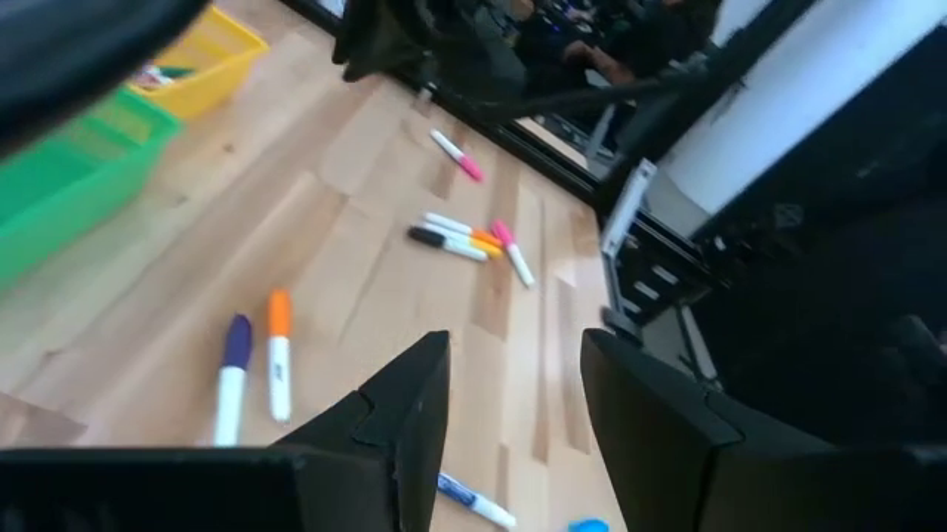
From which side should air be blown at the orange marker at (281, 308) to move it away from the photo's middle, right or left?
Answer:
right
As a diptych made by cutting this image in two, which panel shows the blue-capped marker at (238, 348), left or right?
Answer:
left
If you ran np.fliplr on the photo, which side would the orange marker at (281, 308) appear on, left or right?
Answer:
right
